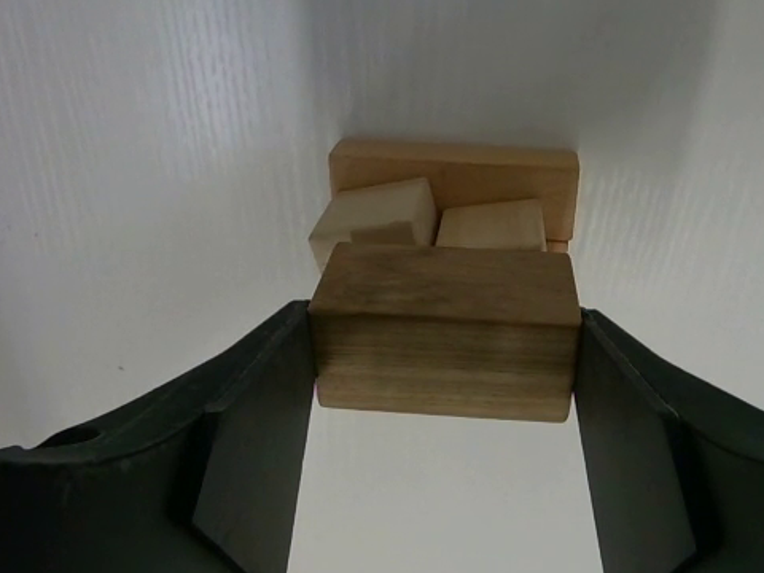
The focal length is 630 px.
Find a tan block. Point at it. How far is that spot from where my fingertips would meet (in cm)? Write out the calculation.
Where the fingertips would meet: at (440, 325), depth: about 14.9 cm
Tan block: at (393, 214), depth: about 17.1 cm
Forward = object depth - fingertip depth = 17.1 - 14.9 = 2.2 cm
Right of the fingertips: about -1.3 cm
Down from the fingertips: about -2.7 cm
Total distance = sqrt(forward^2 + right^2 + down^2) = sqrt(2.2^2 + (-1.3)^2 + (-2.7)^2) = 3.7 cm
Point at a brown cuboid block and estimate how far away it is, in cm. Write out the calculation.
Position in the image: (425, 330)
Edge pixels: (311, 323), (577, 338)
Size in pixels = sqrt((577 - 311)^2 + (338 - 323)^2) = 266 px
Physical size: about 5.7 cm
Depth = focal length * physical size / size in pixels = 630 * 5.7 / 266 = 13.5 cm
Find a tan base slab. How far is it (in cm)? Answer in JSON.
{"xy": [467, 174], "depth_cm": 18.6}
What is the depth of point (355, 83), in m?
0.19
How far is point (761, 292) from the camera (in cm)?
21.0
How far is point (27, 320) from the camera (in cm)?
24.5
